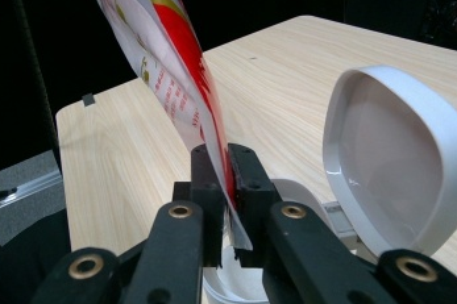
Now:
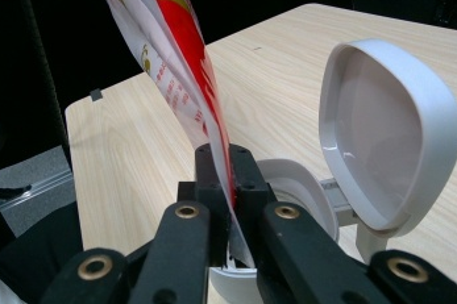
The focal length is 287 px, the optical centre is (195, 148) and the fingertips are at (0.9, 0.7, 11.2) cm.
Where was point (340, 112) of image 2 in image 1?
[345, 135]
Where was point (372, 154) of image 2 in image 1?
[377, 177]
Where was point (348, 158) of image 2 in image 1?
[352, 181]
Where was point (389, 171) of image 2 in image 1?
[396, 199]
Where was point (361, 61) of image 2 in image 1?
[370, 86]
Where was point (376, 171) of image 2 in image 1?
[380, 196]
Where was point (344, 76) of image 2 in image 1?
[351, 100]
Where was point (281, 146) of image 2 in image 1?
[276, 159]
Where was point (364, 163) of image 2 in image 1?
[369, 187]
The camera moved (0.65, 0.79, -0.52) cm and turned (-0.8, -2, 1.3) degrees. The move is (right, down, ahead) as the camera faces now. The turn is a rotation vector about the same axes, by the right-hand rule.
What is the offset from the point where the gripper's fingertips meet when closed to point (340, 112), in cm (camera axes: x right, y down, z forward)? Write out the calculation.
Same point in image 1: (345, 135)
Lens distortion: small
With the camera's turn undone = (345, 135) rotated by (0.8, 2, -1.3) degrees = (358, 127)
Shift in x = 358 − 340 = 18 px
Pixels from centre = 358 − 195 = 163 px
Depth = (focal length × move right − pixels from centre × move ahead) / shift = (287 × 0.65 − 163 × (-0.52)) / 18 = (186.55 − (-84.76)) / 18 = 271.31 / 18 = 15.1 cm
Right of the camera = (x − centre x) × depth / focal length = (340 − 195) × 15.1 / 287 = 7.6 cm
Down from the camera = (y − centre y) × depth / focal length = (112 − 148) × 15.1 / 287 = -1.9 cm
From the fingertips = (right, down, depth) − fingertips = (7.6, -1.9, 15.1) − (0.9, 0.7, 11.2) = (6.7, -2.6, 3.9) cm
If I closed now, would that point be between the fingertips? no
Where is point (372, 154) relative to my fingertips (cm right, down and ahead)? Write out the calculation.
Same point in image 1: (377, 177)
Lens distortion: small
With the camera's turn undone = (377, 177) rotated by (0.8, 2, -1.3) degrees = (392, 169)
Shift in x = 392 − 372 = 20 px
Pixels from centre = 392 − 195 = 197 px
Depth = (focal length × move right − pixels from centre × move ahead) / shift = (287 × 0.65 − 197 × (-0.52)) / 20 = (186.55 − (-102.44)) / 20 = 288.99 / 20 = 14.4 cm
Right of the camera = (x − centre x) × depth / focal length = (372 − 195) × 14.4 / 287 = 8.9 cm
Down from the camera = (y − centre y) × depth / focal length = (154 − 148) × 14.4 / 287 = 0.3 cm
From the fingertips = (right, down, depth) − fingertips = (8.9, 0.3, 14.4) − (0.9, 0.7, 11.2) = (8.0, -0.4, 3.2) cm
If I closed now, would that point be between the fingertips? no
